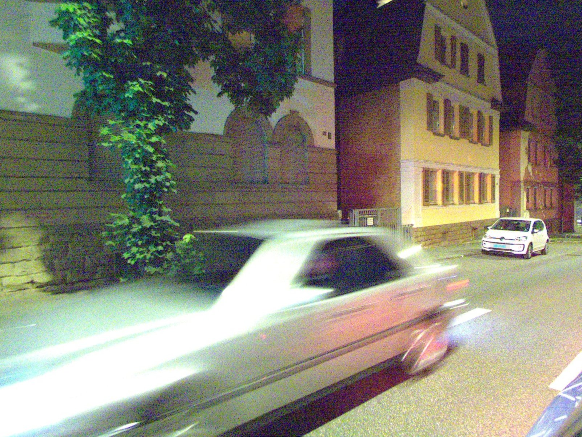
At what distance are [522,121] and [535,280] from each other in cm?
1830

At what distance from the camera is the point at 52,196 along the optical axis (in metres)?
6.36

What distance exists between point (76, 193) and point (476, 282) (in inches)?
338

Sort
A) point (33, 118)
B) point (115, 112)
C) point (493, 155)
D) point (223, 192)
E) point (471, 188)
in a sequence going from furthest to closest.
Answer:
point (493, 155)
point (471, 188)
point (223, 192)
point (33, 118)
point (115, 112)

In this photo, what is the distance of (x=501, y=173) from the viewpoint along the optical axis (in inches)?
819

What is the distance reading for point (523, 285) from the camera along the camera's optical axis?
799cm

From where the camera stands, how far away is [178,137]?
795 centimetres

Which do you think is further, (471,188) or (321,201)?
(471,188)

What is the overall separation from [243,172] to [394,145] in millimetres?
8451

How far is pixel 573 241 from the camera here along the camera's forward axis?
70.5 ft

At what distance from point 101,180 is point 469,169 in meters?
16.7

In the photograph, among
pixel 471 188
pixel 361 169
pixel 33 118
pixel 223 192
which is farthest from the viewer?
pixel 471 188

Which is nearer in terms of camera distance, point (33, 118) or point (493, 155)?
point (33, 118)

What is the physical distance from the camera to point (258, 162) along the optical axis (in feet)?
31.6

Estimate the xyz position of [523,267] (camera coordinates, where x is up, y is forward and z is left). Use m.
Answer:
(-1.39, 11.03, -6.94)

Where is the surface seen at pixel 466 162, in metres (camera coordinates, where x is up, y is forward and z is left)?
(2.61, 17.81, -8.51)

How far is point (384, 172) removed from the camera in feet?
51.9

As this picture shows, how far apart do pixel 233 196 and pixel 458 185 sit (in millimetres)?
12708

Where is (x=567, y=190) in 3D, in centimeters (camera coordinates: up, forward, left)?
(249, 3411, -2553)

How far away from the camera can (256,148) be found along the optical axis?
9588 millimetres

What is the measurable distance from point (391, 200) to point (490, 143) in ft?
27.1

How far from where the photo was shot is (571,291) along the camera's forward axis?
293 inches
